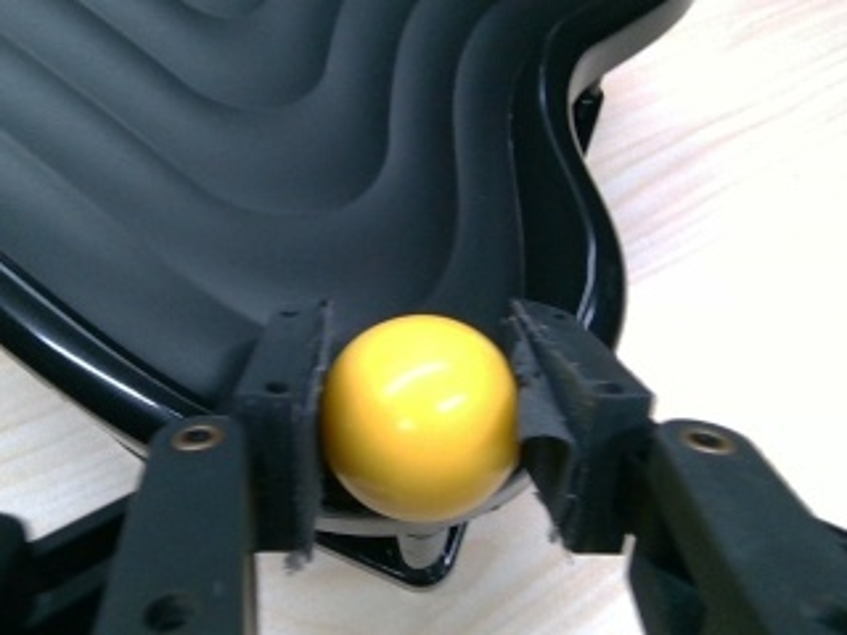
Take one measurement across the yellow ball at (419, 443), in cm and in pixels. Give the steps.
True size ≈ 3.1 cm
Edges: (414, 315), (423, 522)
Apparent size = √((423 − 414)² + (522 − 315)²) = 207 px
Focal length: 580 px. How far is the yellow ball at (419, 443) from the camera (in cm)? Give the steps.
Distance = focal length × true size / apparent size = 580 × 3.1 / 207 = 8.7 cm
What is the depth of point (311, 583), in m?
0.201
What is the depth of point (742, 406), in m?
0.223
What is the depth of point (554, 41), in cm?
16.6
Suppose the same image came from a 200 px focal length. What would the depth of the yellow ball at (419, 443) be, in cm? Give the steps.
Distance = focal length × true size / apparent size = 200 × 3.1 / 207 = 3.0 cm
